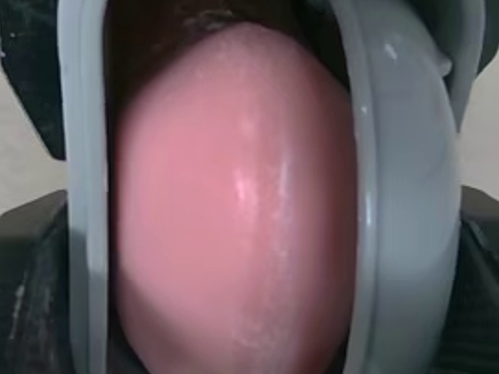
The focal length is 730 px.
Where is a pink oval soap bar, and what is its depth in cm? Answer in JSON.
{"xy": [236, 159], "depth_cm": 6.3}
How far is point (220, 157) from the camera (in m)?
0.06
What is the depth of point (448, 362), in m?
0.08
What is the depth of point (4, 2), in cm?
7.1
